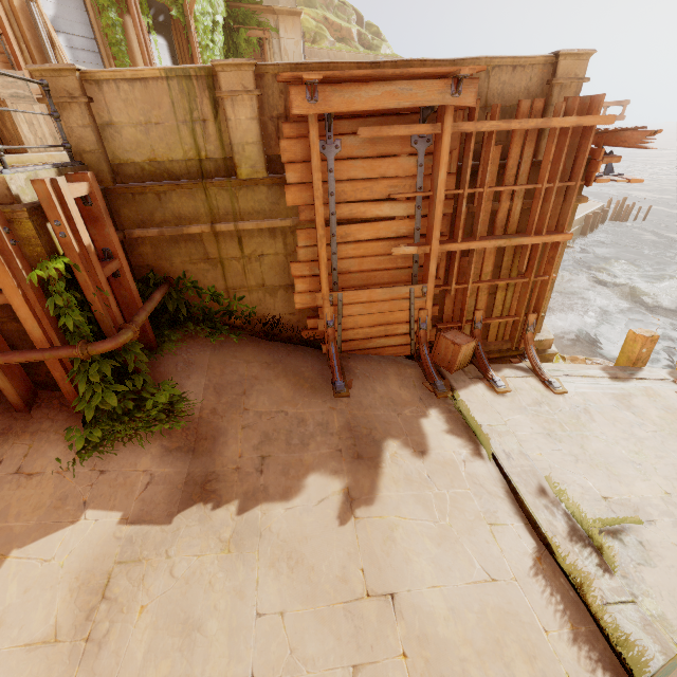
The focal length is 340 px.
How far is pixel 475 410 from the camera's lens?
19.1 feet

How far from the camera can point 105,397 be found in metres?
4.50

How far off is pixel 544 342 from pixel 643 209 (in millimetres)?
40663

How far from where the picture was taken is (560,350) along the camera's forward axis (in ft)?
40.5

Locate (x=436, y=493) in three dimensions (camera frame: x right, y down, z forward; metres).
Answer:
(1.27, 2.01, 4.39)

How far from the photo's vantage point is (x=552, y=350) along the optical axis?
7852mm

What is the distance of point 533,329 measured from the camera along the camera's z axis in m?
7.35

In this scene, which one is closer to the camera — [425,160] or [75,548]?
[75,548]

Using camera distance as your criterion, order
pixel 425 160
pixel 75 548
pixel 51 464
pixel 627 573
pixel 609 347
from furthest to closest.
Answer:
pixel 609 347, pixel 425 160, pixel 51 464, pixel 627 573, pixel 75 548

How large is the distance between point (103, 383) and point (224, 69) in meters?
4.67

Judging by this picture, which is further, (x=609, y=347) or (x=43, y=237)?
(x=609, y=347)

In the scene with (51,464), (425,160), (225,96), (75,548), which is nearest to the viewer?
(75,548)

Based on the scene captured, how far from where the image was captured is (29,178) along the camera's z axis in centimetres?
393

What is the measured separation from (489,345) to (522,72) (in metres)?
4.94

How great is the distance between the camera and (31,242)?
12.6ft

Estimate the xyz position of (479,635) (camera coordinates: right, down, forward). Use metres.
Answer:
(1.32, 2.78, 3.17)

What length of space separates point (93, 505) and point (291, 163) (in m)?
5.33

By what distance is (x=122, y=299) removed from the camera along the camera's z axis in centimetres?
513

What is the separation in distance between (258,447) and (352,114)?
209 inches

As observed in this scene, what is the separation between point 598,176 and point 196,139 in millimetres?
7065

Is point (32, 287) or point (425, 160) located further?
point (425, 160)

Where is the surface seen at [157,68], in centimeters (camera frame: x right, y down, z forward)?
(-253, -377, 472)

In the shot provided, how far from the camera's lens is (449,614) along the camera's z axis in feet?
10.8
